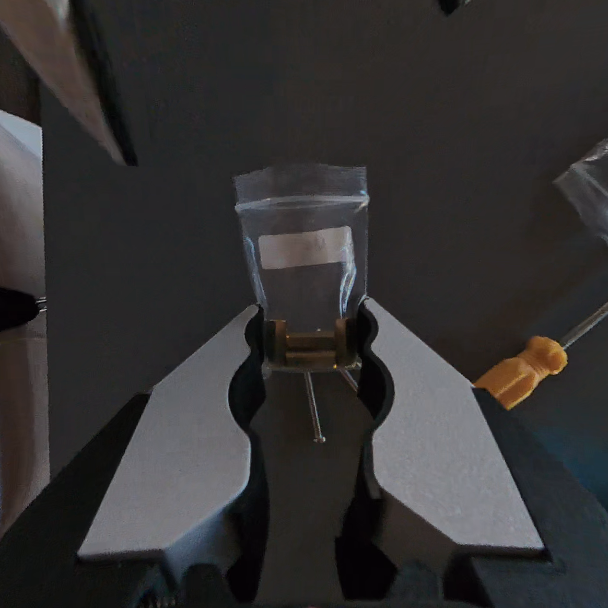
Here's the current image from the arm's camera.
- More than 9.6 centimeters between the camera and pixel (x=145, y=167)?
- yes
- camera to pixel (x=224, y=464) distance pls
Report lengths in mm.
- 75 millimeters
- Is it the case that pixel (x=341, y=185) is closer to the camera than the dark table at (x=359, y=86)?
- yes
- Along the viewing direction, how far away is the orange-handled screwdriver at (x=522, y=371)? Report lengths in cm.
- 16.2 centimeters
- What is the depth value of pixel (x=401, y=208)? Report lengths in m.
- 0.177 meters
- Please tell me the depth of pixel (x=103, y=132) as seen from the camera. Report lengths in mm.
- 91 millimeters
